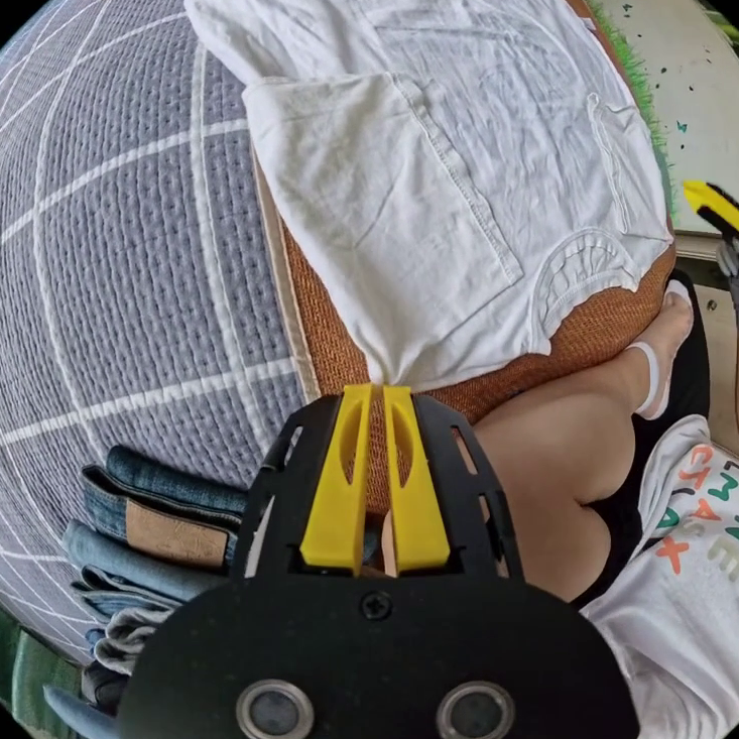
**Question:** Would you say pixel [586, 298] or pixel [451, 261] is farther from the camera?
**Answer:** pixel [586, 298]

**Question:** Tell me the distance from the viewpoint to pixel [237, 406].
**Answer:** 11.9in

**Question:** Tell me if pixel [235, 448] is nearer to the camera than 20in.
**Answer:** yes

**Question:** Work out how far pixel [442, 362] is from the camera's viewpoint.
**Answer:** 13.9in

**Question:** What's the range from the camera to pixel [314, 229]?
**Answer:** 10.4in

